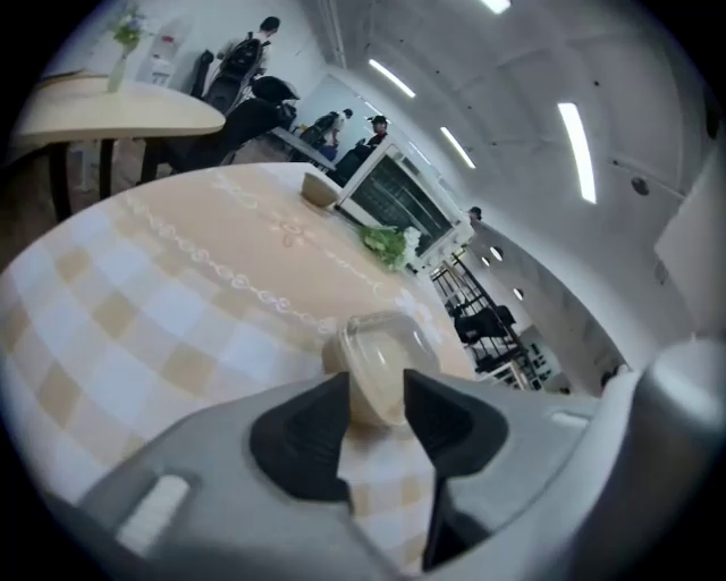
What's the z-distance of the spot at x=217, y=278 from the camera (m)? 0.130 m
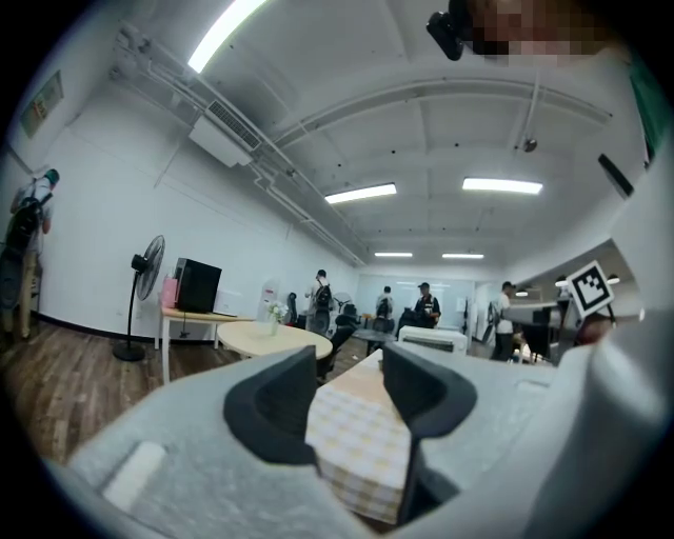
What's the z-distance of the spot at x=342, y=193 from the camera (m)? 2.494 m
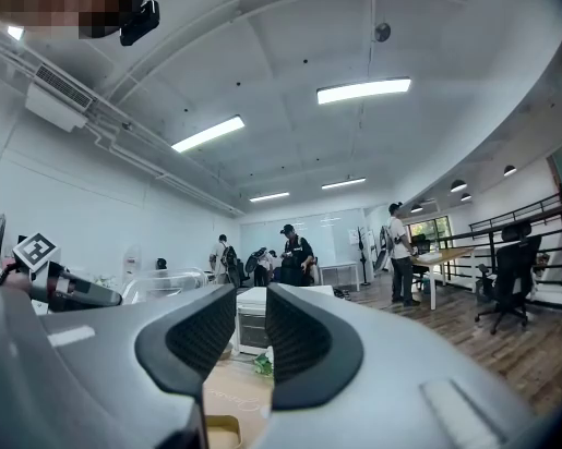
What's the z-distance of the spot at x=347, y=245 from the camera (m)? 5.037 m
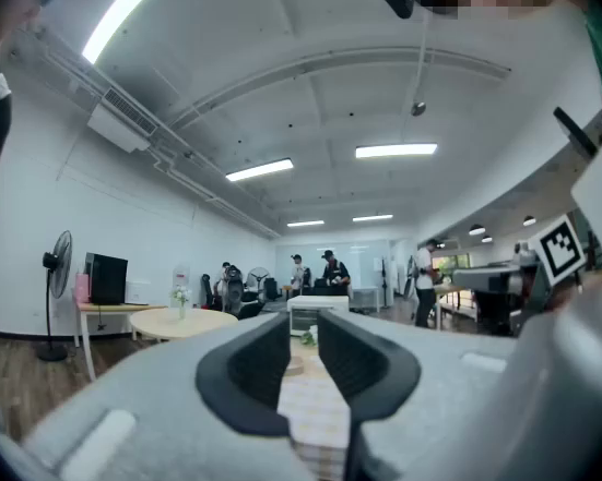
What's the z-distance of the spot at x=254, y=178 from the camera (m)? 4.158 m
